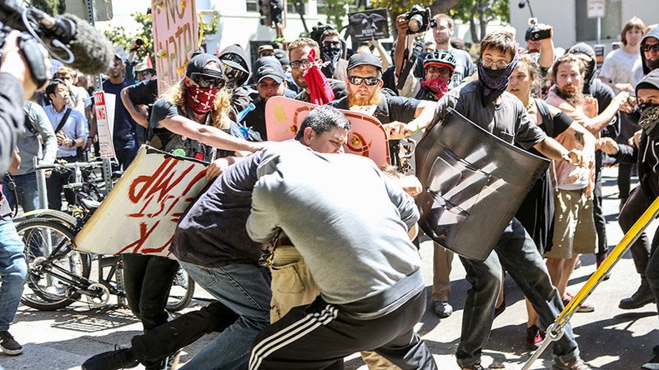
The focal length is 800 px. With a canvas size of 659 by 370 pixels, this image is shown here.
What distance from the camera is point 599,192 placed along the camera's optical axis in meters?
6.81

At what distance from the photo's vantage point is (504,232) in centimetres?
451

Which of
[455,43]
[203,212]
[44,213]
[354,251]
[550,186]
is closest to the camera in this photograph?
[354,251]

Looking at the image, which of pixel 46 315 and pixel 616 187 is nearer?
pixel 46 315

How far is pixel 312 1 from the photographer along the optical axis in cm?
3797

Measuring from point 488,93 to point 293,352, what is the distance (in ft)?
6.69

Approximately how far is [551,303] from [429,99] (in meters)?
2.01

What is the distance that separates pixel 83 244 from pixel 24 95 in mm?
2105

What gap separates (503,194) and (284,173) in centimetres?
154

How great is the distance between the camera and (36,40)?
2426mm

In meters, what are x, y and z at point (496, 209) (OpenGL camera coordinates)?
(0.89, -0.13, -4.27)

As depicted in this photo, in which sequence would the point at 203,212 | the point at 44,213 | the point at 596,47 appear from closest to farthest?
the point at 203,212 → the point at 44,213 → the point at 596,47

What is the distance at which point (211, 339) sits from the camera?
5.50 metres

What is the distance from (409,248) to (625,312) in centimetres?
297

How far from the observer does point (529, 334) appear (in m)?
5.22

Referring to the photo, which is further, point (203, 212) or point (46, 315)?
point (46, 315)

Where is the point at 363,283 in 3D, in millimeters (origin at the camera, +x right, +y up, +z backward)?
(135, -394, -3186)

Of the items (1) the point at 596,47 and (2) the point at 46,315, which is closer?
(2) the point at 46,315

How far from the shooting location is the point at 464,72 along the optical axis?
7719 millimetres

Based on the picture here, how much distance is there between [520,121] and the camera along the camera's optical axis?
4.65 metres

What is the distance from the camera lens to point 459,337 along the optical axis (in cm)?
546

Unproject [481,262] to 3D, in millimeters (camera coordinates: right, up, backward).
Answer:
(847, -434, -4449)

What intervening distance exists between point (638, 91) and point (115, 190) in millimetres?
3170
